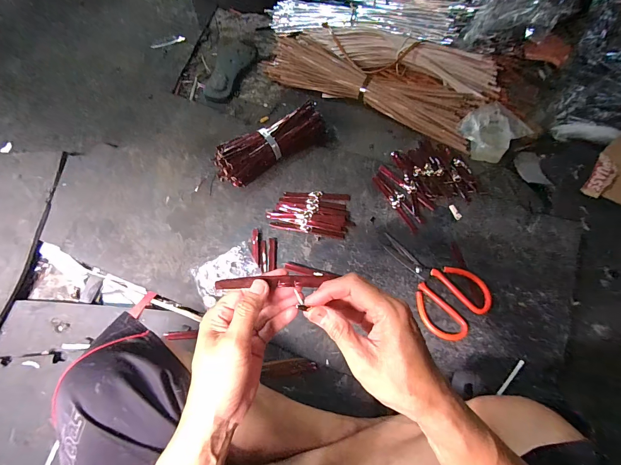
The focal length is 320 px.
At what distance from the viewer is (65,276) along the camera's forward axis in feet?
2.094

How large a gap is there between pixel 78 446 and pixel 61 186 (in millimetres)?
555

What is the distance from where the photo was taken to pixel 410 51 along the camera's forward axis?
0.767m

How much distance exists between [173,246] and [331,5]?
0.782 m

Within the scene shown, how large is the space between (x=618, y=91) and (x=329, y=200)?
25.53 inches

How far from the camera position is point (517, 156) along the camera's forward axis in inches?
29.15

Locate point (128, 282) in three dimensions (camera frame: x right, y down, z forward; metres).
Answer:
(-0.358, 0.098, 0.625)

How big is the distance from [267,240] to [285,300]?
32.0 centimetres

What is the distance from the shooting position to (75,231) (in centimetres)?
64.6

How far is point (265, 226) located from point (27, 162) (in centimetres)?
57.2

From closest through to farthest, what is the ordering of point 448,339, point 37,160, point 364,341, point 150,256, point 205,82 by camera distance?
point 364,341 < point 448,339 < point 150,256 < point 37,160 < point 205,82

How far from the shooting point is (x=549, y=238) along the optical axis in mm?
597

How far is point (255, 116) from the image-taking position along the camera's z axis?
0.786m

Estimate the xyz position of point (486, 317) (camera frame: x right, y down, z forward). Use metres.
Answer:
(0.317, 0.153, 0.572)

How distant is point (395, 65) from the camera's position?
78.4cm

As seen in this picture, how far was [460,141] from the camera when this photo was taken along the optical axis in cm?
73.3

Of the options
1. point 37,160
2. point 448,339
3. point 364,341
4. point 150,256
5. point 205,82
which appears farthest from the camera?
point 205,82

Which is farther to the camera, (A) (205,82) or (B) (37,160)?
(A) (205,82)

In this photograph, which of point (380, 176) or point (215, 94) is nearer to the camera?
point (380, 176)

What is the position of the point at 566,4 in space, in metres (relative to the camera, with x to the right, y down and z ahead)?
(0.537, -0.479, 0.666)

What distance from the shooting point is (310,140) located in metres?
0.715

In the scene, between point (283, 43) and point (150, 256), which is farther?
point (283, 43)

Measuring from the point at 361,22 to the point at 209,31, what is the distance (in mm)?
445
